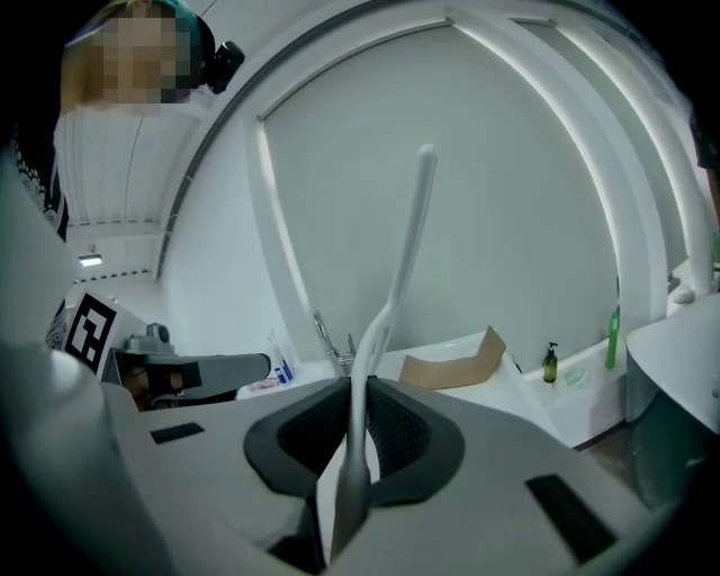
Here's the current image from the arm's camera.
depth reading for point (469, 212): 532 millimetres
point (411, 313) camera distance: 680 millimetres
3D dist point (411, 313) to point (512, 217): 542 millimetres
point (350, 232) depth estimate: 722 millimetres
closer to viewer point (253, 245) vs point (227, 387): point (227, 387)
